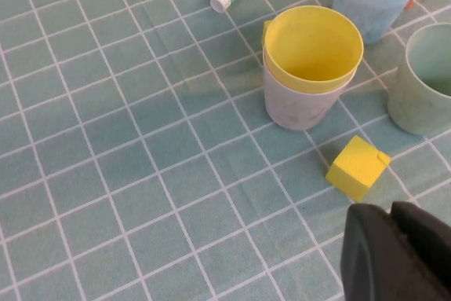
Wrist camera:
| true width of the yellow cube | 1.4 inches |
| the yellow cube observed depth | 15.5 inches |
